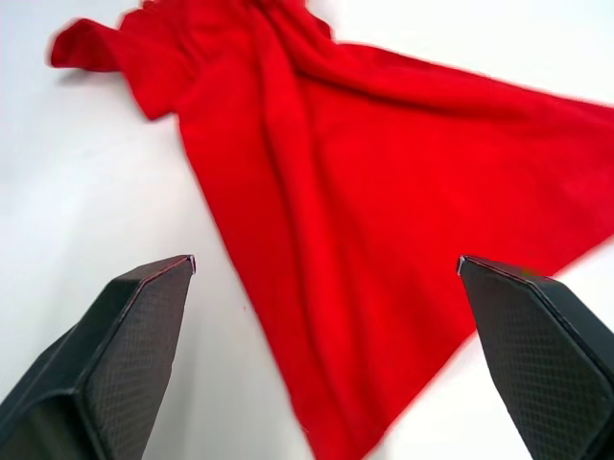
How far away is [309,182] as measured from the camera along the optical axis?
21.0 centimetres

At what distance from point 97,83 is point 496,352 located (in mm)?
316

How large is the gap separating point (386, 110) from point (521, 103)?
87mm

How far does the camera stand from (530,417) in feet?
0.230

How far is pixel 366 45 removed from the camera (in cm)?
28.5

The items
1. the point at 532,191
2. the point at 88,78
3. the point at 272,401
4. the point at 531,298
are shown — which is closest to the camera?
the point at 531,298

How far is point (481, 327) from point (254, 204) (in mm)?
143

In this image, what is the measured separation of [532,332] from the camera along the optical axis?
0.069 meters

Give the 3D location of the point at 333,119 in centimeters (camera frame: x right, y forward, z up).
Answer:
(1.7, 24.9, 7.3)

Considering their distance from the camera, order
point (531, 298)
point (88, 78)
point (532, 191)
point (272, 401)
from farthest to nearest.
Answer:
1. point (88, 78)
2. point (532, 191)
3. point (272, 401)
4. point (531, 298)

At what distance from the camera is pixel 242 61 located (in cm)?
27.8

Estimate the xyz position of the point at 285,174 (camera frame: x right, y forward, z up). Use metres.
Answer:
(-0.013, 0.214, 0.031)

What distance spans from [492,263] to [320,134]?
0.168m

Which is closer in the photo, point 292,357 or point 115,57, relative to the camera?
point 292,357

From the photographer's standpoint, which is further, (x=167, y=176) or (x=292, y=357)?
(x=167, y=176)

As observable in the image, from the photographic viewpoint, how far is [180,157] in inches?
9.19

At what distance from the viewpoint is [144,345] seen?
0.228ft

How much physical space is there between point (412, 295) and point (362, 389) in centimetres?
4.9

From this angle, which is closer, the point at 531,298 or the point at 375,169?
the point at 531,298

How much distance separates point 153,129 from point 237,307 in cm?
14.6

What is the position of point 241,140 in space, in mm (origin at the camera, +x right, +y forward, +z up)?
(-42, 236, 56)

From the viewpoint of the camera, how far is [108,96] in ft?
0.895

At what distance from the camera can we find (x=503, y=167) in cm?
22.0
